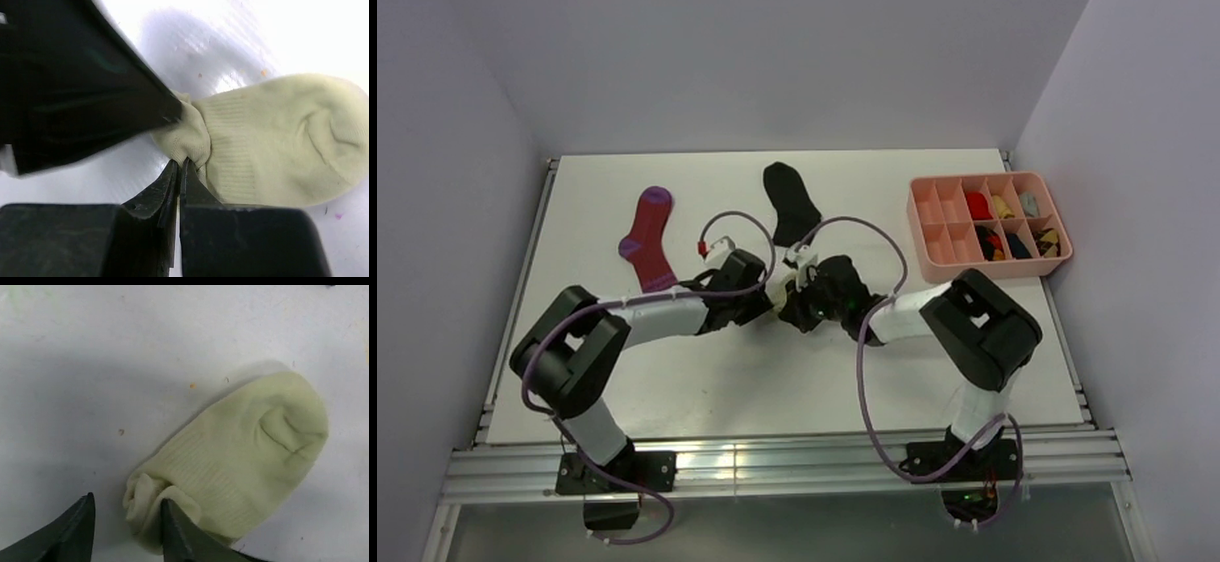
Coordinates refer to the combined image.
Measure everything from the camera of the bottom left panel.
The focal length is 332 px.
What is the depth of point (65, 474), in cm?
15.0
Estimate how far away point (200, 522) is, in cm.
17.8
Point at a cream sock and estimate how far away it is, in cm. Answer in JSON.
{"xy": [235, 464], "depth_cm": 17.7}
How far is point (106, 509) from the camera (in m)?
0.165
